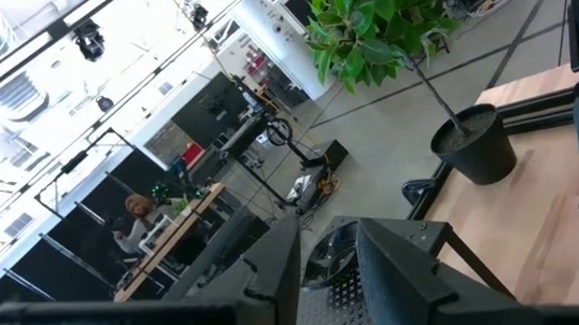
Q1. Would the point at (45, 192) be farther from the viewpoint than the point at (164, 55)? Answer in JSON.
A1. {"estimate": false}

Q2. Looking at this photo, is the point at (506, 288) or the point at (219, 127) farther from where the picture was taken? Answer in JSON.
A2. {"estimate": "point at (219, 127)"}

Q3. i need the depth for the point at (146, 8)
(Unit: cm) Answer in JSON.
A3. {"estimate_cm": 414}

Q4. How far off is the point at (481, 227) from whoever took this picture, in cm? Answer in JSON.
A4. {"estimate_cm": 53}

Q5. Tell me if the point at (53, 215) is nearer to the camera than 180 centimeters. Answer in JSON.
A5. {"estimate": false}

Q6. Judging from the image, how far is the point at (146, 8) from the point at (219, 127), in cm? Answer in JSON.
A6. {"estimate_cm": 194}

